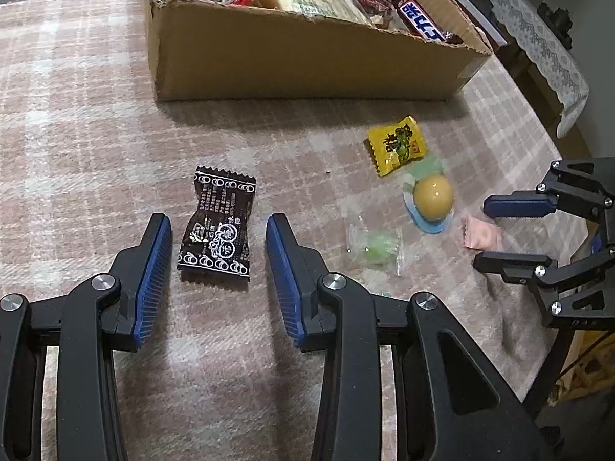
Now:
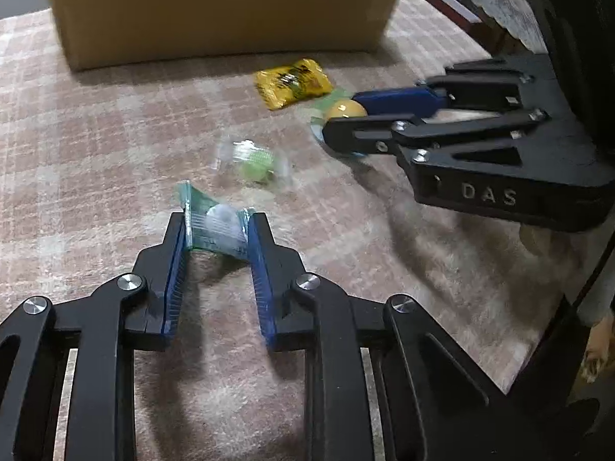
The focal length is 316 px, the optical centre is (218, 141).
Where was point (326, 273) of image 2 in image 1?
hidden
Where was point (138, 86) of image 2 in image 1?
[248, 135]
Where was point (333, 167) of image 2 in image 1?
[427, 242]
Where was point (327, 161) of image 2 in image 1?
[423, 235]
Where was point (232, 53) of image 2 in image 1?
[338, 97]
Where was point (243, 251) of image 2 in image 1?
hidden
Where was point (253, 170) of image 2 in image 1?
[375, 254]
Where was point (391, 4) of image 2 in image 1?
[481, 66]
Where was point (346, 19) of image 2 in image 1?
[443, 77]
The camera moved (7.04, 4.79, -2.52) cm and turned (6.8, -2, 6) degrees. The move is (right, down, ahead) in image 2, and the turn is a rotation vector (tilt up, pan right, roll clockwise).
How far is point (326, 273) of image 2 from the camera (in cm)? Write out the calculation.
Same point in image 1: hidden, so can't triangulate
Estimated depth ≈ 12.0 cm
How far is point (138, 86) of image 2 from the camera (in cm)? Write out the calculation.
Same point in image 1: (248, 135)
Lens distortion: small
With the camera's turn undone = (248, 135) rotated by (-6.8, 2, -6) degrees = (260, 169)
Shift in x = 260 - 138 = 122 px
Pixels from centre = 260 - 218 = 42 px
Depth = (focal length × move right - pixels from centre × move ahead) / shift = (316 × 7.04 - 42 × (-2.52)) / 122 = (2224.64 - (-105.84)) / 122 = 2330.48 / 122 = 19.1 cm
